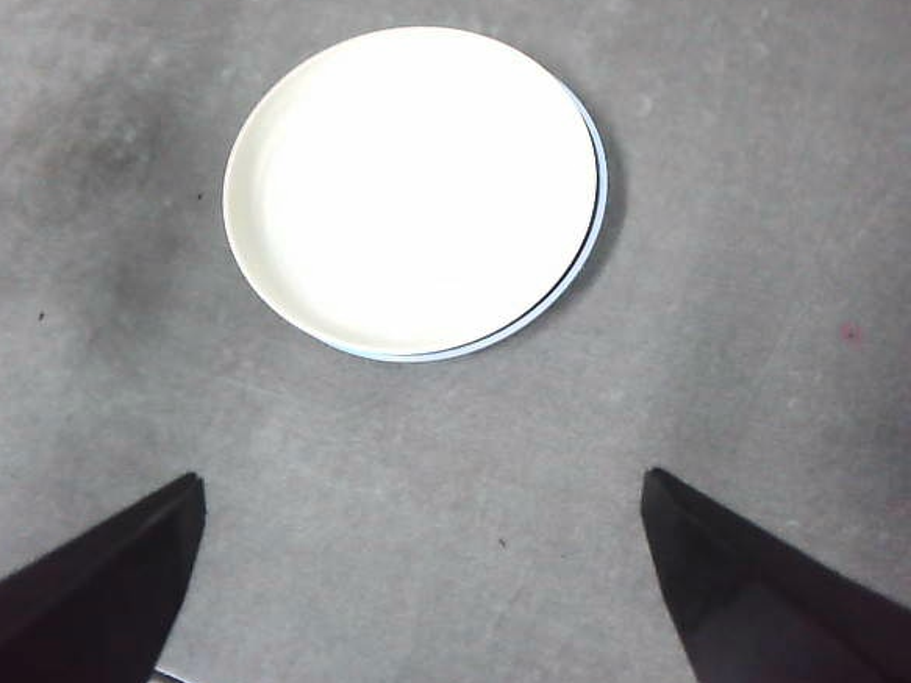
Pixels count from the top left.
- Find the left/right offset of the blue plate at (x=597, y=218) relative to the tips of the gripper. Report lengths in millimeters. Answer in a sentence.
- Compared with the fingertips, the blue plate at (x=597, y=218) sits off to the side by 90 millimeters right.
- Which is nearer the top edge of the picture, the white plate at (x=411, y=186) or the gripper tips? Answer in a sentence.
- The white plate at (x=411, y=186) is closer to the top edge than the gripper tips.
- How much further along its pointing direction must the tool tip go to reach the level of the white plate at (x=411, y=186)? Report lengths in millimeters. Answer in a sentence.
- Projected onto the approach axis, the distance from the fingertips to the white plate at (x=411, y=186) comes to 314 millimeters.
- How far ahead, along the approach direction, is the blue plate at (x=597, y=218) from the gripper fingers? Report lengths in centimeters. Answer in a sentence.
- The fingertips would draw level with the blue plate at (x=597, y=218) after a forward move of 25.5 centimeters.
